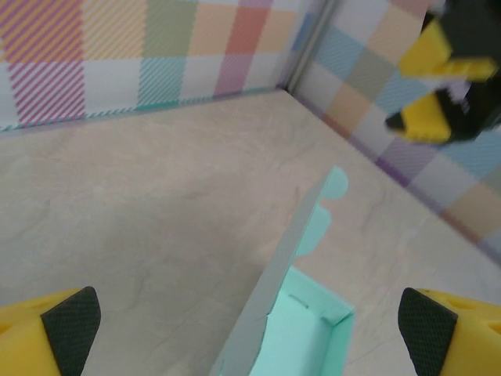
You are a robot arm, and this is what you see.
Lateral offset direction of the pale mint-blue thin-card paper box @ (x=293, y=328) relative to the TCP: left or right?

right

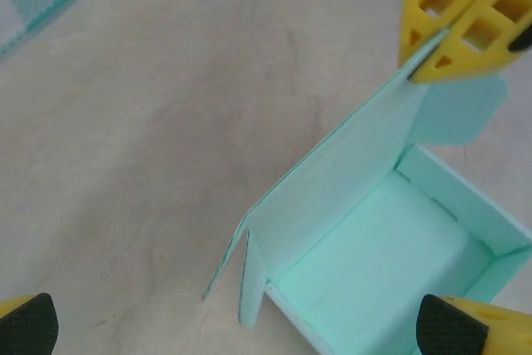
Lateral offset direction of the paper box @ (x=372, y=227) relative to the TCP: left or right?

right

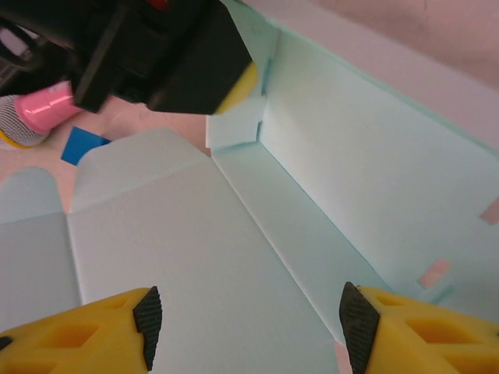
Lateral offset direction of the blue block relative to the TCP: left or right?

left

